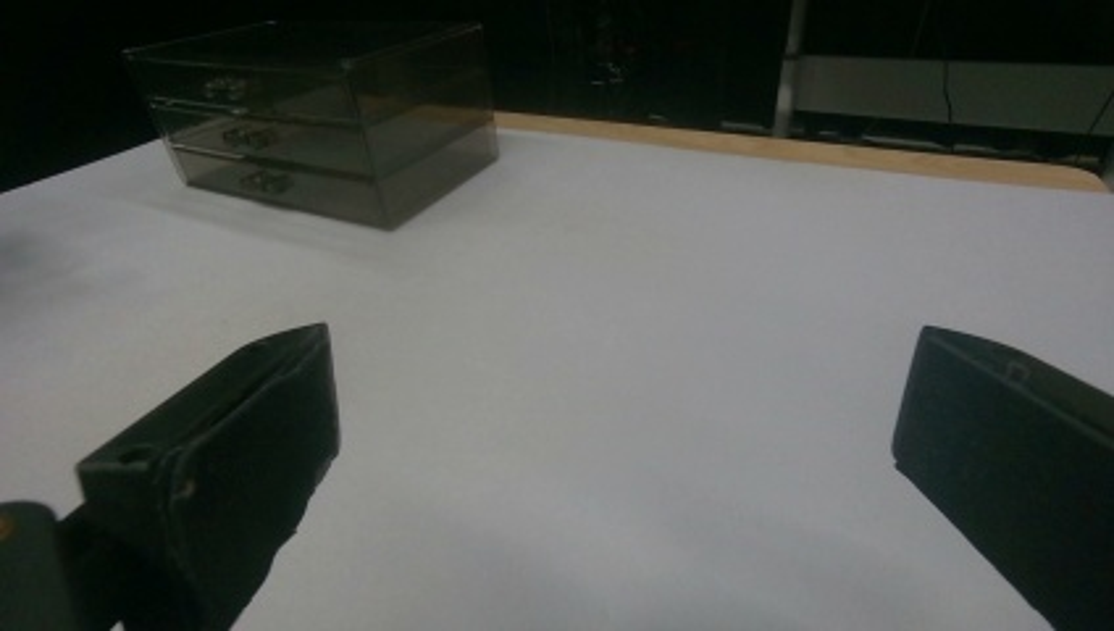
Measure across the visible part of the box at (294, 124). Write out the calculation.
Physical size: about 26.1 cm
Edges: (155, 122), (491, 127)
Apparent size = sqrt((491 - 155)^2 + (127 - 122)^2) = 336 px
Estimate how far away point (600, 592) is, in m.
0.174
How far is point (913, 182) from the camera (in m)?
0.372
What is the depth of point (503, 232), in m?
0.365
